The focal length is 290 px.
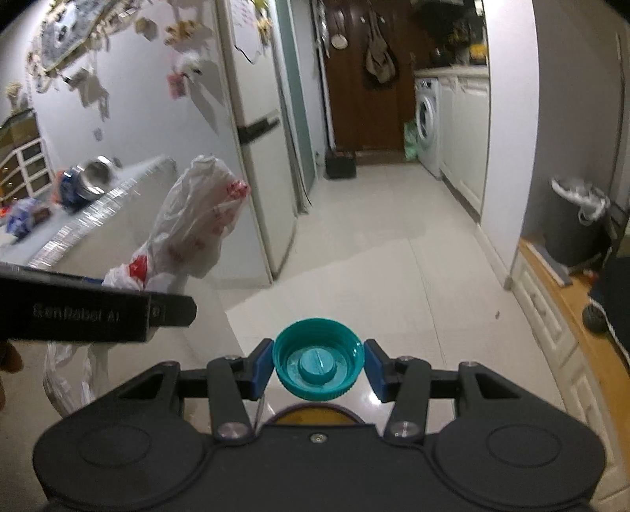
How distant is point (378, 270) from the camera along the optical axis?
1.350m

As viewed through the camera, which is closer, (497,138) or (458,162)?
(497,138)

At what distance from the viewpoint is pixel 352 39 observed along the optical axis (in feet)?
7.181

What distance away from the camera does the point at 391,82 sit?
2.429 meters

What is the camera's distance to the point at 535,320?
2.921 ft

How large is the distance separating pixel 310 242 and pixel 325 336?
149.1cm

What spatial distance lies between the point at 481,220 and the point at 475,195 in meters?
0.191

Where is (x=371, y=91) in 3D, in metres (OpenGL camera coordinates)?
(0.495, 1.824, -2.500)

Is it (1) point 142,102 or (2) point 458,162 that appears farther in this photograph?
(2) point 458,162

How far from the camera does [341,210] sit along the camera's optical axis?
6.278ft

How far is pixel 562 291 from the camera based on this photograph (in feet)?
2.366

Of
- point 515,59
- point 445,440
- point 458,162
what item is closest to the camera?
point 445,440

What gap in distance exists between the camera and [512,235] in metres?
1.040

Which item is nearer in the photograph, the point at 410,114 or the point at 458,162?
the point at 458,162

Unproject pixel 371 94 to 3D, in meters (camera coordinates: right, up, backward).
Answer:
(0.492, 1.796, -2.520)

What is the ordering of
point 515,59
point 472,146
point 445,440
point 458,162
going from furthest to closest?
1. point 458,162
2. point 472,146
3. point 515,59
4. point 445,440

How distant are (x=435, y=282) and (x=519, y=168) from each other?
2.031 feet

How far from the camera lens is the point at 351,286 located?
128.0cm

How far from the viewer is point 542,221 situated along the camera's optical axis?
2.944ft

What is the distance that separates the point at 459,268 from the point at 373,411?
82.3cm

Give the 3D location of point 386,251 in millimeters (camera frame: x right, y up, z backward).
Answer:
(331, 115, -1472)

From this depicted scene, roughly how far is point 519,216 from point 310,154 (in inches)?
65.22

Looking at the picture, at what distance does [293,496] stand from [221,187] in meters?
0.170
